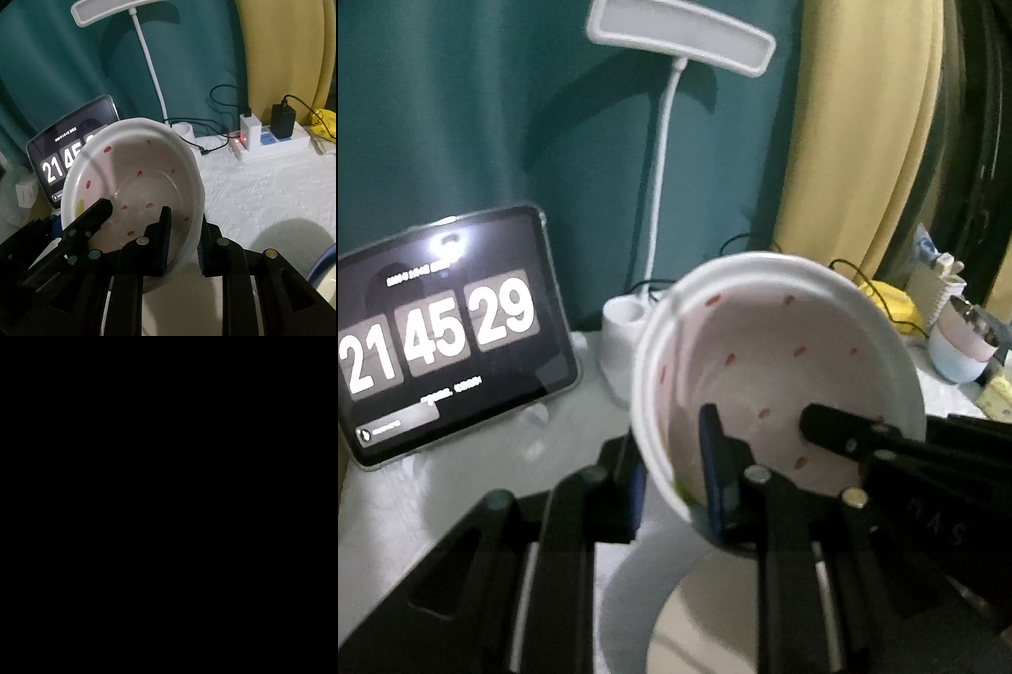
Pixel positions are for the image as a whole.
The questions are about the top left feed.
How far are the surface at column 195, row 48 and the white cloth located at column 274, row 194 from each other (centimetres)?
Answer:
About 28.4 cm.
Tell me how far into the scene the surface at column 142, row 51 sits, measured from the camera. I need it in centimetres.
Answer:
20.4 cm.
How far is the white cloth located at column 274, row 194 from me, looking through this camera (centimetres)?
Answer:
The white cloth located at column 274, row 194 sits about 21.9 cm away.
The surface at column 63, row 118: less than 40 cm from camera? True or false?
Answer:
True
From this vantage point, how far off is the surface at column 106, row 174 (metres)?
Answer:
Estimated at 0.140 m.
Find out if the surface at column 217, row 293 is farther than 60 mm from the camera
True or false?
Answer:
True
